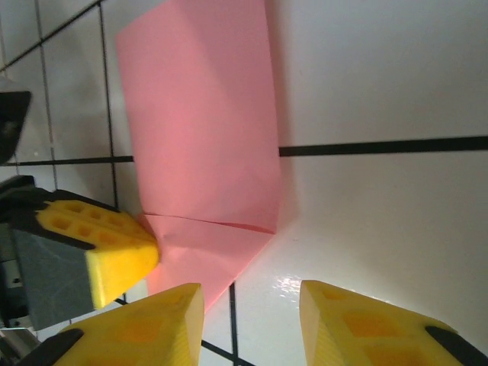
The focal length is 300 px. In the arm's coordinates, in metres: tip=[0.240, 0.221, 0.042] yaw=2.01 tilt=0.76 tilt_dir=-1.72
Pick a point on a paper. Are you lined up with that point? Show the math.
Paper: at (195, 57)
Where the gripper would land if lowered vertically: (302, 267)
Offset right in the image ≈ -0.053 m
Offset up in the image ≈ 0.092 m
Image right, in the arm's axes = (cos(yaw), sin(yaw)) = (cos(2.01), sin(2.01)) = (-0.425, 0.905)
Image up, in the arm's axes = (-sin(yaw), cos(yaw)) = (-0.905, -0.425)
Move = offset right × image right + offset up × image up = -0.053 × (-0.425, 0.905) + 0.092 × (-0.905, -0.425) = (-0.061, -0.087) m
Target = tip + move = (0.240, 0.221) + (-0.061, -0.087) = (0.179, 0.134) m
Length of the move = √((-0.061)² + (-0.087)²) = 0.106 m
Lined up (within 0.02 m)? 0.106 ≥ 0.02, so no
